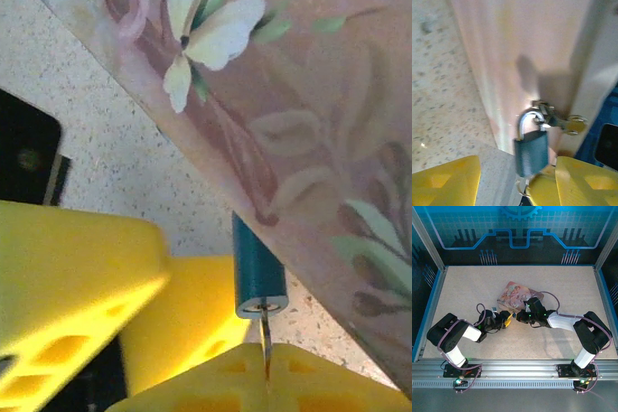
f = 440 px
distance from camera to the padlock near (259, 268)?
Roughly 9 centimetres.
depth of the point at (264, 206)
It's about 7 centimetres away.
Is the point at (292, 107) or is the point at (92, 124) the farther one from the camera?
The farther one is the point at (92, 124).
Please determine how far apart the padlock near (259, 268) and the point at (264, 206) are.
Around 3 centimetres.
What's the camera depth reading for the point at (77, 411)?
15 centimetres.
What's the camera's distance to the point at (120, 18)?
9 centimetres or so.
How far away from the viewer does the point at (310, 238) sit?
It's about 6 centimetres away.
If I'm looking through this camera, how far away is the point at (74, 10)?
Close to 10 centimetres.
